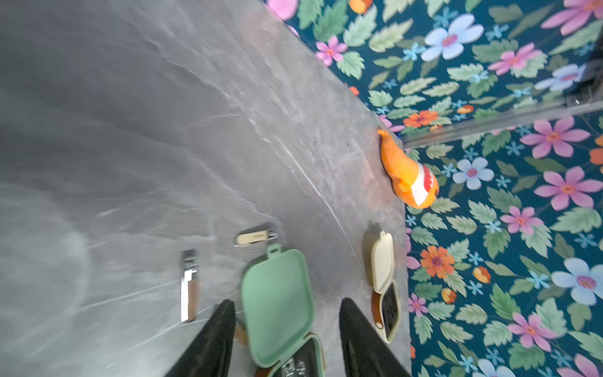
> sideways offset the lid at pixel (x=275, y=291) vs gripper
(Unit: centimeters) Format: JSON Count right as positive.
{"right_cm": -2.1}
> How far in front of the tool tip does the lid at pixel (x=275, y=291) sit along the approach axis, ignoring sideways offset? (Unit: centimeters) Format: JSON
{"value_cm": 12.6}
